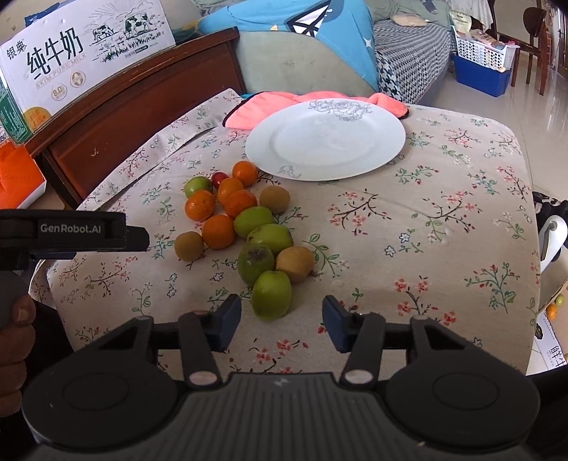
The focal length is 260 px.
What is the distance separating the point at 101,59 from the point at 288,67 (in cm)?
38.4

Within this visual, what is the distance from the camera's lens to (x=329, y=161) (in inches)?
11.36

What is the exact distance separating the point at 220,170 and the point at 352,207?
7.37 inches

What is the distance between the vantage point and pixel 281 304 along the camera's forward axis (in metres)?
0.174

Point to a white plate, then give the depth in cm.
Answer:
(327, 142), 31.7 cm

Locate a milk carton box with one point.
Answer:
[82, 46]

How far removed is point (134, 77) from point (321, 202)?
38.9cm

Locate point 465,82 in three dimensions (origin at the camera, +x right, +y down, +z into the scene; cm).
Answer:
(120.9, -102.4, 117.7)

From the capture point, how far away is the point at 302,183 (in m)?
0.273

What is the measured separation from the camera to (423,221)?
21.1 cm

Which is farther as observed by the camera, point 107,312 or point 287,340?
point 107,312

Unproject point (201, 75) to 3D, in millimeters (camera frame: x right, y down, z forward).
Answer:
(-165, -344, 460)

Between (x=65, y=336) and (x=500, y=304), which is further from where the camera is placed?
(x=65, y=336)

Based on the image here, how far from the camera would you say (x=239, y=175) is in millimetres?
282

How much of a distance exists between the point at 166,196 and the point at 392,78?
0.505m

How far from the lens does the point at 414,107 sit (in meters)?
0.367

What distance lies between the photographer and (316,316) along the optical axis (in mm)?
182

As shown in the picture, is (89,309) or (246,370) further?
(89,309)

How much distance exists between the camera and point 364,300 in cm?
18.2

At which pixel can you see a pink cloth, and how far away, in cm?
[270, 103], 40.7 cm
